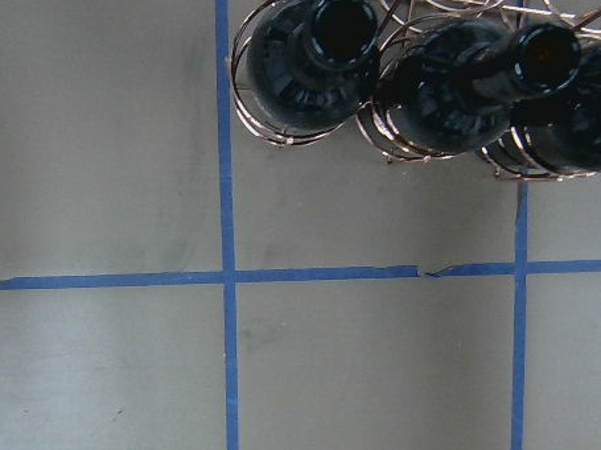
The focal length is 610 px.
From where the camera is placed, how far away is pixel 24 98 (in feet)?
1.54

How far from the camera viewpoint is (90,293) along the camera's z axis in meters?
0.48

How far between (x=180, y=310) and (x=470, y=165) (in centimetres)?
26.1

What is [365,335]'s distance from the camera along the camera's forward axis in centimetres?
50.0

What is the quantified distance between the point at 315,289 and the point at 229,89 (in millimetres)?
173

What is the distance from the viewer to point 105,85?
1.552 ft

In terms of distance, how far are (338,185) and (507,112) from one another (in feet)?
0.60

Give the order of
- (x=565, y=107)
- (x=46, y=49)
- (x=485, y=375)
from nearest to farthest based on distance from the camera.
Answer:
(x=565, y=107) → (x=46, y=49) → (x=485, y=375)

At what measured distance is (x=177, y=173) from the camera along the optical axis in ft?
1.58

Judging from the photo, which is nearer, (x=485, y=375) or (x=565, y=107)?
(x=565, y=107)

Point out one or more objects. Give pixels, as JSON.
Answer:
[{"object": "wine", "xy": [307, 52]}]

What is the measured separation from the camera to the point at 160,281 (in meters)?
0.48

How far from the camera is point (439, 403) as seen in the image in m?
0.51

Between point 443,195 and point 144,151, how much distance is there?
0.789ft

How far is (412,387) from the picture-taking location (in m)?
0.51

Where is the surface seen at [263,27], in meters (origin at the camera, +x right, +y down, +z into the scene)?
(-0.019, -0.103, 0.321)

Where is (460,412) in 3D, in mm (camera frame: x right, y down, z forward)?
(133, 156, 510)

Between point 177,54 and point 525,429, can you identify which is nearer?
point 177,54
